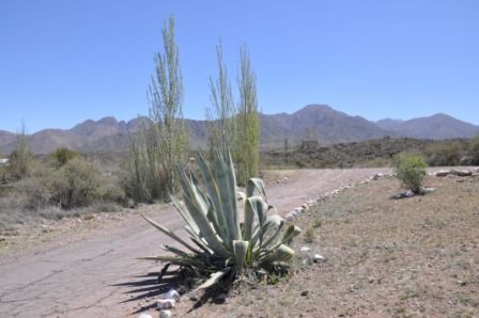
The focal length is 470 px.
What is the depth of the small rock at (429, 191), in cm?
1203.9
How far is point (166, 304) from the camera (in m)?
4.88
